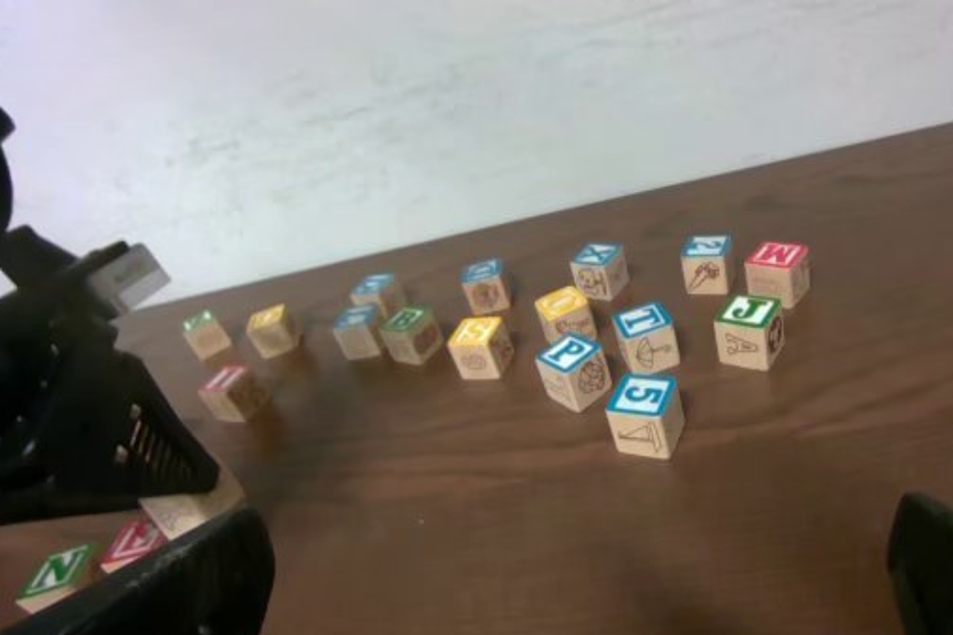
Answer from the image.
In a top-to-bottom list of what's in the photo, would the block @ (x=643, y=406) be placed ahead of the red-rimmed cube @ (x=776, y=264)?
no
To push the red-rimmed cube @ (x=776, y=264) aside, should the gripper travel along the left or right part of the frame?
right
Pushing the block @ (x=643, y=406) from its left side in the image, would it travel toward the middle or the edge of the photo?
the edge
